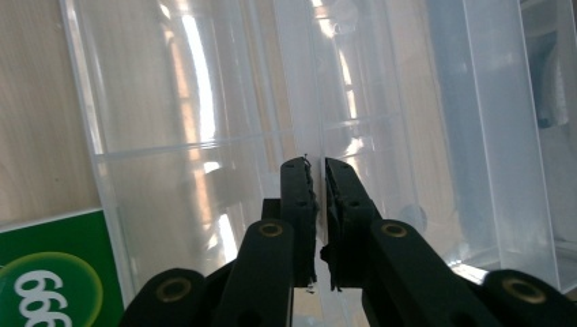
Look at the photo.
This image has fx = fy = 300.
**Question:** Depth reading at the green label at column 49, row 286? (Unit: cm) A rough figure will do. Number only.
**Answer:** 16

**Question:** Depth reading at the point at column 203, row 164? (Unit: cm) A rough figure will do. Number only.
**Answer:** 27

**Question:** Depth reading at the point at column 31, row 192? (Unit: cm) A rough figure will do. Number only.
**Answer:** 22

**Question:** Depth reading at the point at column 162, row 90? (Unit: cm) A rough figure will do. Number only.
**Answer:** 26

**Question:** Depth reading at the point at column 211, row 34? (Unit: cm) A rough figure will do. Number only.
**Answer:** 28

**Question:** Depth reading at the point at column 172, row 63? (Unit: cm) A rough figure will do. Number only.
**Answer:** 26

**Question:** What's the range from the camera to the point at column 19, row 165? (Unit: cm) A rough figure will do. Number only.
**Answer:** 21

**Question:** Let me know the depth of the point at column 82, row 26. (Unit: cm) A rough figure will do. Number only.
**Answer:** 23

